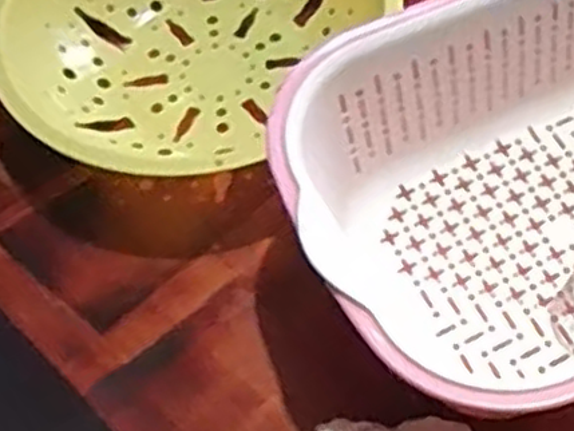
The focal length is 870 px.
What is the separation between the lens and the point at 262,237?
556 mm

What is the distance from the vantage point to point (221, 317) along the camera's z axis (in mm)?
535

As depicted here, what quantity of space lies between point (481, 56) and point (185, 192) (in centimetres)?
20.7

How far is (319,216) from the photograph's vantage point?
1.498 ft

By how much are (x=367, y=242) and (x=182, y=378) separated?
133 millimetres

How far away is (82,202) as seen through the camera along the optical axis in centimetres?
60.0

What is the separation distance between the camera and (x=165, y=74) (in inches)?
25.34

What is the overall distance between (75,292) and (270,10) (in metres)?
0.251

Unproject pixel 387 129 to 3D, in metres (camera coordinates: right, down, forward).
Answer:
(0.061, -0.052, 0.530)

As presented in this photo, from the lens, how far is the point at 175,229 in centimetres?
57.6

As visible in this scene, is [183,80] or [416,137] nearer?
[416,137]

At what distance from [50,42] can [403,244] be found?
27.7cm

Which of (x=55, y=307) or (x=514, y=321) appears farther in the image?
(x=55, y=307)

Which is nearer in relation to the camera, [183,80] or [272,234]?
[272,234]

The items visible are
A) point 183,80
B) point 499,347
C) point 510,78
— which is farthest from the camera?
point 183,80

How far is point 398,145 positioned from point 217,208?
12.3cm

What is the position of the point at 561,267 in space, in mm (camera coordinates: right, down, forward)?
(163, 30, 503)

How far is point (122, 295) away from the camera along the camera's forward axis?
0.552 m

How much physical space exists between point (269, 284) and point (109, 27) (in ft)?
0.783

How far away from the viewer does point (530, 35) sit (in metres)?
0.523

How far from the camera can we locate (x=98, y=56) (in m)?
0.646

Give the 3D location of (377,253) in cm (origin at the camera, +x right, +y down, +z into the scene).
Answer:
(5.5, 2.3, 52.4)

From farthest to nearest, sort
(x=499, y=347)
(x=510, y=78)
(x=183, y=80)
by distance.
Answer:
(x=183, y=80)
(x=510, y=78)
(x=499, y=347)
